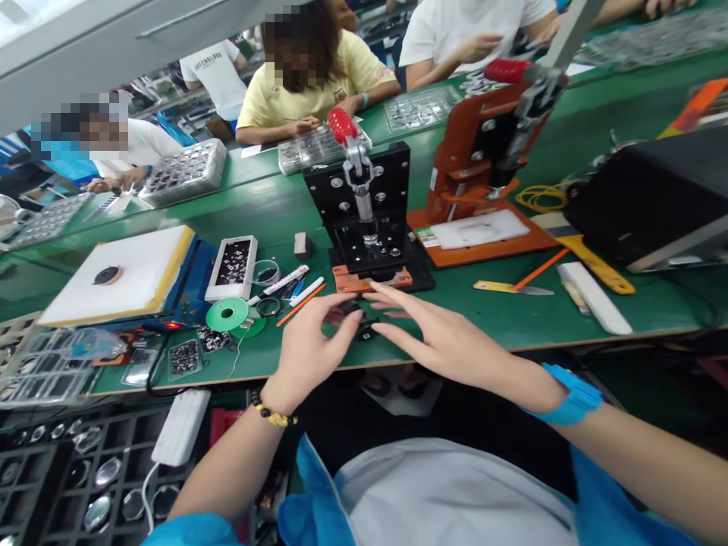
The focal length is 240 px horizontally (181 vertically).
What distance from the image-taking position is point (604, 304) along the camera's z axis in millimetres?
371

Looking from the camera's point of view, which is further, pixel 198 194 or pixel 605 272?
pixel 198 194

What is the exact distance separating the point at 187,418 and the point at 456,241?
645 mm

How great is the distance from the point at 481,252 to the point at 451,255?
0.042m

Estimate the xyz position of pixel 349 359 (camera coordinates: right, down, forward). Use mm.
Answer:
(-25, 175, 368)

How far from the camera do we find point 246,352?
0.368m

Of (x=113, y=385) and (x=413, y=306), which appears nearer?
(x=413, y=306)

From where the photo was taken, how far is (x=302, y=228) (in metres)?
0.555

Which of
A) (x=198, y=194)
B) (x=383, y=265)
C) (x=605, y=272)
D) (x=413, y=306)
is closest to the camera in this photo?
(x=413, y=306)

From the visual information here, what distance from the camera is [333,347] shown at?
0.252 metres

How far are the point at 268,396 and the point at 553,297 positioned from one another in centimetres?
40.2

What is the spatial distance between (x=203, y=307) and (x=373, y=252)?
0.323 m

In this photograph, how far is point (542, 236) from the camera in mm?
424

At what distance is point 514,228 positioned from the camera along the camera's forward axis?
42.2 centimetres

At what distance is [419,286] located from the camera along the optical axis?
39.1cm

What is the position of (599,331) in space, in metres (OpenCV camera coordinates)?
(0.275, 0.094, 0.361)

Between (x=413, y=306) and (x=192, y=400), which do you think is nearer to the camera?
(x=413, y=306)

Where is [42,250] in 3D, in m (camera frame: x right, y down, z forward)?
(-1.582, -0.148, 0.833)

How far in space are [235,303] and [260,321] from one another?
6.8 centimetres

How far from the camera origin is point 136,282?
0.291 m

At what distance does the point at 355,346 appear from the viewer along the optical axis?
0.367 meters

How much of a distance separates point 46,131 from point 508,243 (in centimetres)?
274.3

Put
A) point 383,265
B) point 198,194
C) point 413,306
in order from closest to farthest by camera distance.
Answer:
point 413,306 → point 383,265 → point 198,194
